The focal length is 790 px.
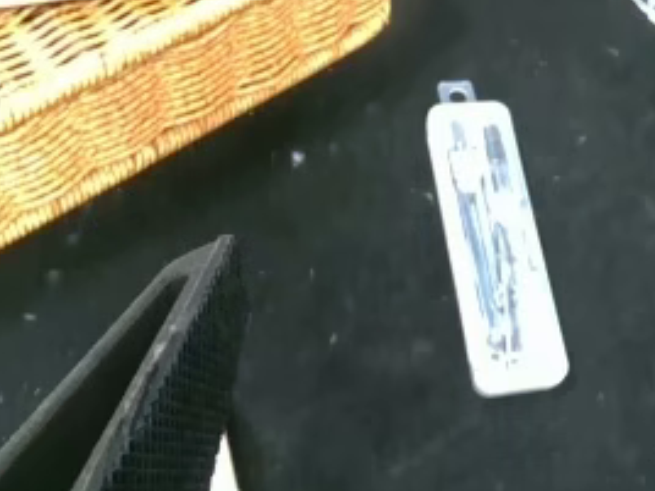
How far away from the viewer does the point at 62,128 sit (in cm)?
28.7

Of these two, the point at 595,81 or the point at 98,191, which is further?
the point at 595,81

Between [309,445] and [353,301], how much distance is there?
0.058m

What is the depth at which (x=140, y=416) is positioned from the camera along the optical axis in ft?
0.285

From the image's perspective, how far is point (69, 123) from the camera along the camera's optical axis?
0.289 meters

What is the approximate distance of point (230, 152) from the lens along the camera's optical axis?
336 millimetres

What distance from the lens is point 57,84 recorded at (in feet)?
0.887

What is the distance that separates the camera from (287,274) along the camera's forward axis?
1.027 ft

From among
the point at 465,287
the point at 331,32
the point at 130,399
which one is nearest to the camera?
the point at 130,399

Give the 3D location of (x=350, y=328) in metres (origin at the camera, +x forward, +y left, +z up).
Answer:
(0.304, -0.010, -0.032)

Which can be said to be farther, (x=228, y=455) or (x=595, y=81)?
(x=595, y=81)

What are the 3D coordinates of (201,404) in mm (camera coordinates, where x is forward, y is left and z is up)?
(103, 15, -20)

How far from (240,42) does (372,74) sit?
0.226ft

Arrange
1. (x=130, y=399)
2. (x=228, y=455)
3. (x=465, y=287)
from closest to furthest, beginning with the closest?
(x=130, y=399) < (x=228, y=455) < (x=465, y=287)

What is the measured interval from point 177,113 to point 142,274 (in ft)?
0.206

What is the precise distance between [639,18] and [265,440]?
0.877 feet

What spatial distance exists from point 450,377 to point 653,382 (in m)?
0.082

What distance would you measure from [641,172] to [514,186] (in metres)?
0.063

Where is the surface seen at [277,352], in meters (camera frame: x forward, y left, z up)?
(0.299, 0.017, -0.040)

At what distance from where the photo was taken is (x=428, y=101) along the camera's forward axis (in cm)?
35.0

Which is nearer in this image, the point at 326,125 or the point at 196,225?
the point at 196,225

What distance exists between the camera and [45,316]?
0.305 metres

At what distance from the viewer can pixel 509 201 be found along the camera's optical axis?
32.2 centimetres
